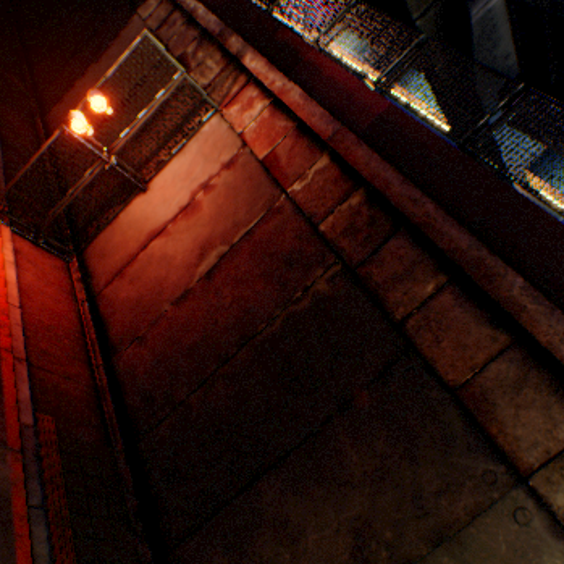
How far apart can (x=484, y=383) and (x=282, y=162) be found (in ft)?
18.7

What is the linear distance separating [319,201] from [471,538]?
217 inches

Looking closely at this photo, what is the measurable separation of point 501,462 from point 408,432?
1.11 meters

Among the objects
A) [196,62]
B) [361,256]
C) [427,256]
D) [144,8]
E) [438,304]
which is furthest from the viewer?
[144,8]

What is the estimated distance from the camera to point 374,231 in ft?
25.0

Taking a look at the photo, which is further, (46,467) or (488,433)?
(46,467)

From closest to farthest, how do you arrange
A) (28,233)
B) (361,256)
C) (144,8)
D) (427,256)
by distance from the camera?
(427,256) < (361,256) < (28,233) < (144,8)

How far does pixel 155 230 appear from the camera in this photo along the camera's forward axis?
11.2 m

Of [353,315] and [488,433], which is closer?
[488,433]

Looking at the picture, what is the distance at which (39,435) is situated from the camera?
7.45 m

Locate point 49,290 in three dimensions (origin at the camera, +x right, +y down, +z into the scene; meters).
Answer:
(-4.73, 0.21, 10.78)

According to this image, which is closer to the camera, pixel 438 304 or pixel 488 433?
pixel 488 433

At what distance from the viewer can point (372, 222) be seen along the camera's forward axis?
25.4 ft

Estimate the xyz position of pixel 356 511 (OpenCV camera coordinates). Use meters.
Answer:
(0.88, 2.71, 5.82)

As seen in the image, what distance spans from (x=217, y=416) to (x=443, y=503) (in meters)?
3.69

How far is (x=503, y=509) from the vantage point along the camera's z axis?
195 inches

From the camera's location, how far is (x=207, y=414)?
7.90 meters

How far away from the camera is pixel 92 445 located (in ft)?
26.7

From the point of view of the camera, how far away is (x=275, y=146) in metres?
10.0

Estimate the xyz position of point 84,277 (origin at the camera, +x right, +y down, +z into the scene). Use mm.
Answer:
(-4461, -64, 12007)

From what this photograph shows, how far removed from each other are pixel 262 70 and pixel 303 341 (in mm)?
6468

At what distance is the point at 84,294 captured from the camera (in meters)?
11.4

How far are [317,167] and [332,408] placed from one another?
14.1 feet
